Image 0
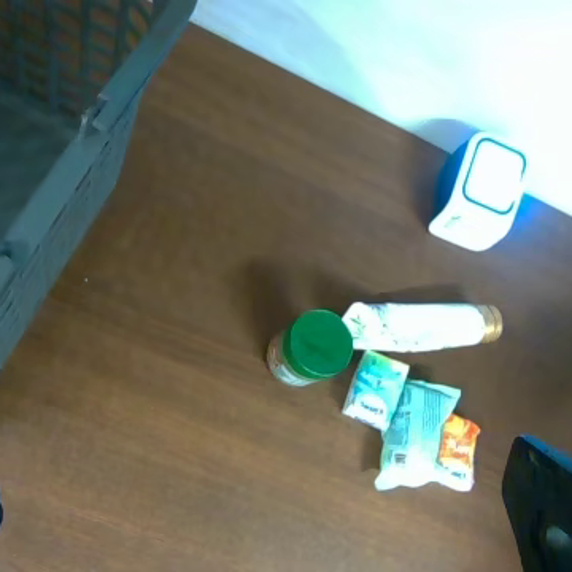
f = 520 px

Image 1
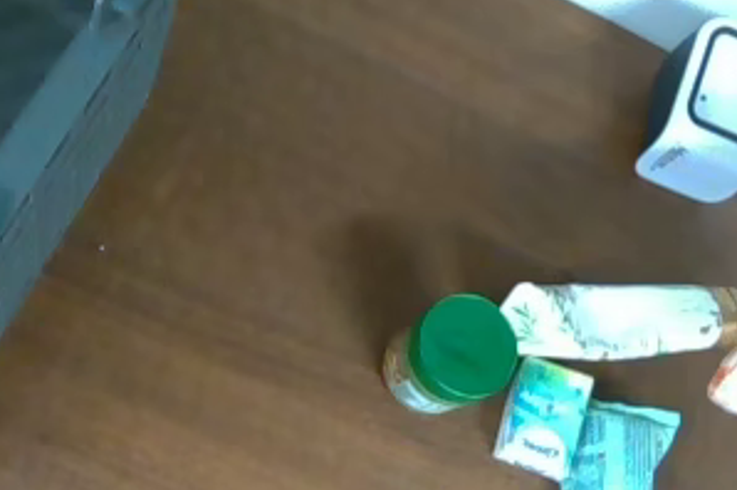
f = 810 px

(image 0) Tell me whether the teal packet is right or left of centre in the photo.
Right.
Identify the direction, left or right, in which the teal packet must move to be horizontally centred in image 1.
Left.
